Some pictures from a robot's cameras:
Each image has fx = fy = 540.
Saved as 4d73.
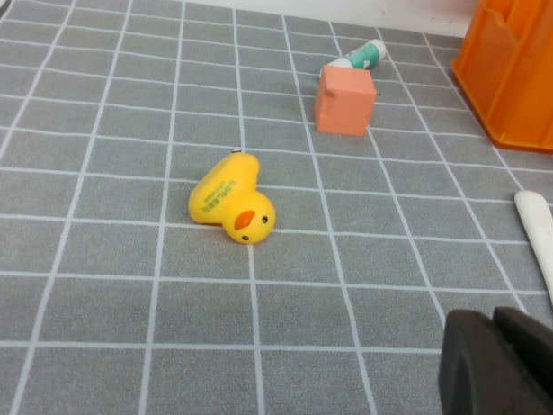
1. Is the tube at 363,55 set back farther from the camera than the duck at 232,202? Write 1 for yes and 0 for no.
1
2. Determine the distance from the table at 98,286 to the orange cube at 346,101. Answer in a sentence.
Between the table at 98,286 and the orange cube at 346,101, the distance is 21 cm.
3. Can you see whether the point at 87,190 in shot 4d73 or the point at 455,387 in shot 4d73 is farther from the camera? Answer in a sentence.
Given the point at 87,190 in shot 4d73 and the point at 455,387 in shot 4d73, the farther one from the lens is the point at 87,190 in shot 4d73.
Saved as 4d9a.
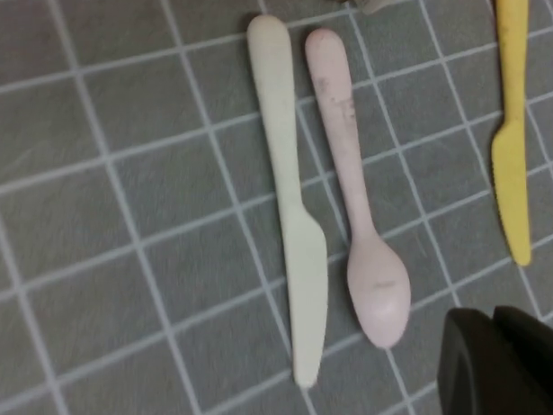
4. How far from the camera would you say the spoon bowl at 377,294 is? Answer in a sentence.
The spoon bowl at 377,294 appears at a camera distance of 27 cm.
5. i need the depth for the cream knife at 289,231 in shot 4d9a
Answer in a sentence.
Seen from the camera, the cream knife at 289,231 in shot 4d9a lies at a depth of 26 cm.
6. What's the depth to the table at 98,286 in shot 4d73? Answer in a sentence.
The range from the camera to the table at 98,286 in shot 4d73 is 26 cm.
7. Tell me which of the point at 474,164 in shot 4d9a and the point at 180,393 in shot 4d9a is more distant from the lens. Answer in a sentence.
Ranking the point at 474,164 in shot 4d9a and the point at 180,393 in shot 4d9a by depth, the farther comes out as the point at 474,164 in shot 4d9a.
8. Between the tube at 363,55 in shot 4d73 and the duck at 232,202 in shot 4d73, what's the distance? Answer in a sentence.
Going straight from the tube at 363,55 in shot 4d73 to the duck at 232,202 in shot 4d73 covers 25 cm.
